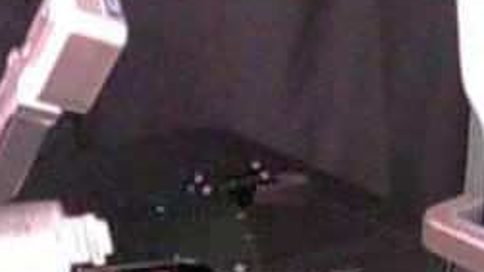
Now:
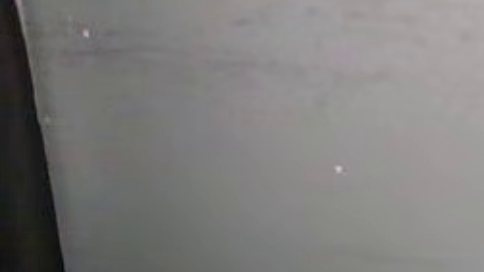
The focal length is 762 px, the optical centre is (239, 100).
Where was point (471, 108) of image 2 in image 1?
out of view
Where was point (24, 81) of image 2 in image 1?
hidden
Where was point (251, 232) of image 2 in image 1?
out of view
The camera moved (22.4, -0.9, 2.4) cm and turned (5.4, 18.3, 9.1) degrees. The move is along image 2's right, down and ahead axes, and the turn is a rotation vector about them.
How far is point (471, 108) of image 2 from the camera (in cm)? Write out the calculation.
In image 1: out of view, so can't triangulate
Depth by eye ≈ 68.6 cm
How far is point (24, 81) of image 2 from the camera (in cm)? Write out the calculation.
In image 1: hidden, so can't triangulate
Depth by eye ≈ 92.7 cm
